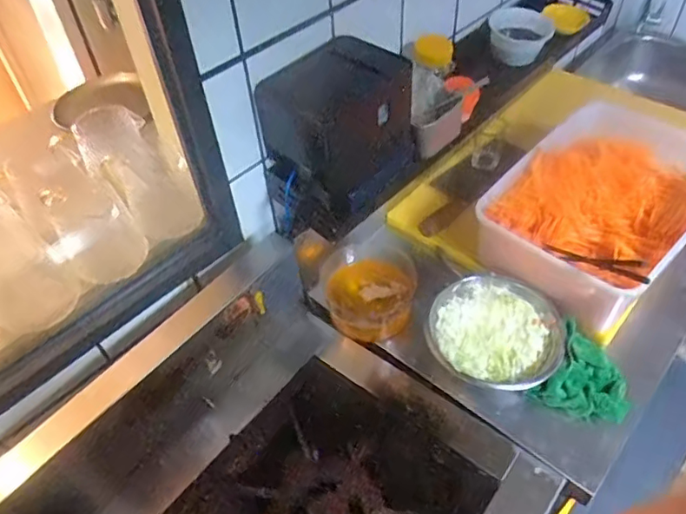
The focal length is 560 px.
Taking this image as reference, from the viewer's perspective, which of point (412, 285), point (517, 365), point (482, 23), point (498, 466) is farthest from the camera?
point (482, 23)

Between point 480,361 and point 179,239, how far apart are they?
1.435 feet

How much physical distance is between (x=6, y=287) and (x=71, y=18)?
77.7 cm

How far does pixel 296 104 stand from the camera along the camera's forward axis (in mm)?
699

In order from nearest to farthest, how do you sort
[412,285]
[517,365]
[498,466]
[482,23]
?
1. [498,466]
2. [517,365]
3. [412,285]
4. [482,23]

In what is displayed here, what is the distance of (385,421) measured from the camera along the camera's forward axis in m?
0.73

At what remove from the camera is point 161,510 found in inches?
26.11

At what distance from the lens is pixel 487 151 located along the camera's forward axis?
968 mm

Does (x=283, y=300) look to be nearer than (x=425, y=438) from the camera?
No

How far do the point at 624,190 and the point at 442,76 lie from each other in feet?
1.09

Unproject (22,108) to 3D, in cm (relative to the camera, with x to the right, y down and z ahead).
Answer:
(-95.9, -44.5, 166.0)

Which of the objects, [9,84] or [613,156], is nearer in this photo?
[613,156]

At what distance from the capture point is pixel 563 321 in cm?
75.7

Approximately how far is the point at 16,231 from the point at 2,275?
5.8 cm

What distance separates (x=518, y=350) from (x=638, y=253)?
0.22 meters

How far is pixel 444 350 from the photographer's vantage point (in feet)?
2.44

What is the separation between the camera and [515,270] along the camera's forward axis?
0.80m

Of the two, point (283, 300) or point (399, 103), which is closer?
point (399, 103)

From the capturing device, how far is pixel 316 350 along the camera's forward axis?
870mm

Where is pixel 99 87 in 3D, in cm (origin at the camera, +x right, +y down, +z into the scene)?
(-41.4, -28.8, 94.2)

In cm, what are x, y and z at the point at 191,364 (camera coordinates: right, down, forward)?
(-19.3, 13.7, 70.8)

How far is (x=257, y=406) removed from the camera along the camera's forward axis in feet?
2.48

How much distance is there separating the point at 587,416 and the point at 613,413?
0.104 feet
